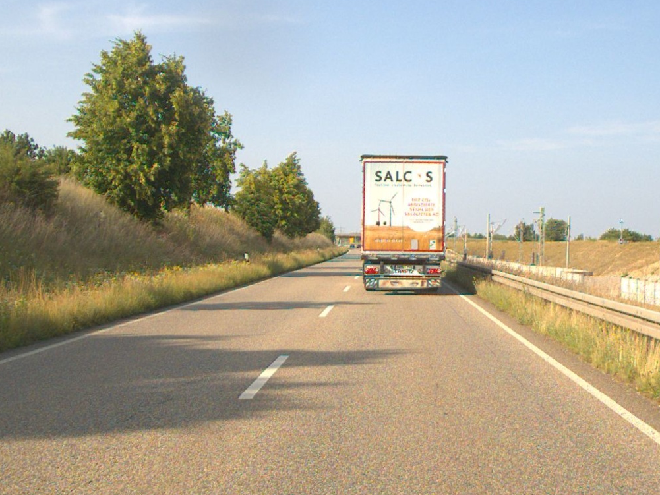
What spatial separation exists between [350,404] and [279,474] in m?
3.11

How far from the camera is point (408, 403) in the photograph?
34.5ft

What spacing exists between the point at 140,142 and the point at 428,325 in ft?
96.2

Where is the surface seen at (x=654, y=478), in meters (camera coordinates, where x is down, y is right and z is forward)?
(1.49, 2.18, 7.02)

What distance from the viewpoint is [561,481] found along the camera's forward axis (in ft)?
22.8

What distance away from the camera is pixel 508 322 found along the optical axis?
21.4 m

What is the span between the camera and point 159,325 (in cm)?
2063

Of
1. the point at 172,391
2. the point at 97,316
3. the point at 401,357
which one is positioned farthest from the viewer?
the point at 97,316

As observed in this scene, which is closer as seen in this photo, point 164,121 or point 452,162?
point 452,162

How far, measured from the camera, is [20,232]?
31.0m

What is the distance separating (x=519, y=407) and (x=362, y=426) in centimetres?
195

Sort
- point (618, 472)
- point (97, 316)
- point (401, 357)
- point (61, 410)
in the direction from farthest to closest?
point (97, 316) > point (401, 357) > point (61, 410) > point (618, 472)

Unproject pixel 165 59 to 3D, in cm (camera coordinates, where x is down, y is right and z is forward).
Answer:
(-816, -745, 4923)

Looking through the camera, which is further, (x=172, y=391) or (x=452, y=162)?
(x=452, y=162)

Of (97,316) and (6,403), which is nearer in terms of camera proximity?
(6,403)

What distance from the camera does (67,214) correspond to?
38.3 m

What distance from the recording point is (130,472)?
7.37 metres

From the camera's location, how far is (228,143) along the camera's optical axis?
2453 inches

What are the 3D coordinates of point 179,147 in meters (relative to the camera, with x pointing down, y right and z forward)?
(-4.20, -6.60, 47.73)

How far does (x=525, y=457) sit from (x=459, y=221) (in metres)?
23.6

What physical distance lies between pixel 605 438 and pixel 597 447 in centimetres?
40

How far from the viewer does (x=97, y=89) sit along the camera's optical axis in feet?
158

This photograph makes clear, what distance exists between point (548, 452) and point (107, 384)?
5.86m
